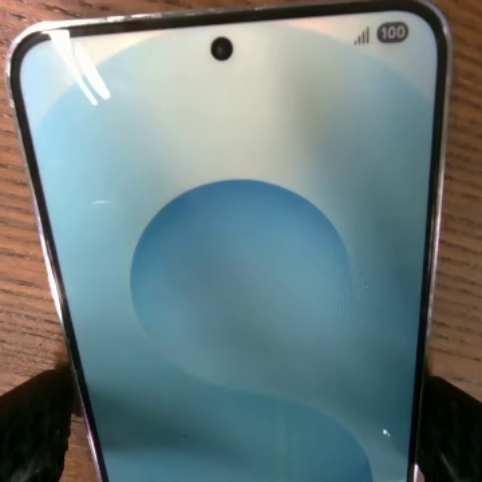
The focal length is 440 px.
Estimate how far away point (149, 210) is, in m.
0.077
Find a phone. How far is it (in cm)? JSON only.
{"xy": [233, 129], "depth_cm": 7.3}
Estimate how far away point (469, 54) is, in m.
0.076
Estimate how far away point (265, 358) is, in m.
0.086
